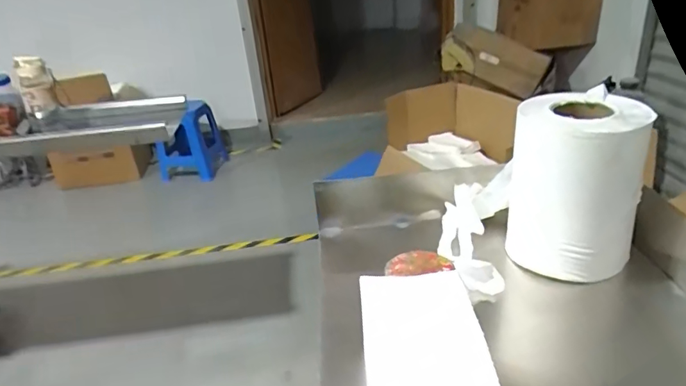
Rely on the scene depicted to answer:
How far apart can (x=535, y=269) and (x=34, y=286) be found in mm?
2561

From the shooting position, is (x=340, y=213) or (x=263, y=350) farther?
(x=263, y=350)

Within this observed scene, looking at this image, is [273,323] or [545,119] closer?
[545,119]

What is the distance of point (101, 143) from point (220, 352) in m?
1.061

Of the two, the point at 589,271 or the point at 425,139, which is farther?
the point at 425,139

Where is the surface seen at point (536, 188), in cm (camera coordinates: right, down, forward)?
(29.1, -0.7, 73.4)

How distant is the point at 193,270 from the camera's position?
98.83 inches

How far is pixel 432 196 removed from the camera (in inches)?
34.30

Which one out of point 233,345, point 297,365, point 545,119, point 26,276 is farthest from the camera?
point 26,276

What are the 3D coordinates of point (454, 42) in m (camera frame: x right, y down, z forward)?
(0.545, -0.737, 2.400)

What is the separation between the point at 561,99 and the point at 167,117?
4.420ft

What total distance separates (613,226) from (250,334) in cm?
167.1

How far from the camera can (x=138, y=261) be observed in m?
2.576

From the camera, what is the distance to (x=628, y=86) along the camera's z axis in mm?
2032

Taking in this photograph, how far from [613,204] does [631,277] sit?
16.7cm

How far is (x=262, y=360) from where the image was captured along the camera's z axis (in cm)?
206.3

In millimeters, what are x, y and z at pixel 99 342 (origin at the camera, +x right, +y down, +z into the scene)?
(-1004, 616, 2015)

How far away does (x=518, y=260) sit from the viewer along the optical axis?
2.507 ft

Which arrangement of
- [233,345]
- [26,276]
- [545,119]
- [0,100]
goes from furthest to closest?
[26,276] → [233,345] → [0,100] → [545,119]

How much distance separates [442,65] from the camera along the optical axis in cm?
241.4

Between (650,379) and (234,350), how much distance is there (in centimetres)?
168.3

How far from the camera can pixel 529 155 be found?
73.5 cm

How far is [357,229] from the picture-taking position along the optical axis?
889 millimetres
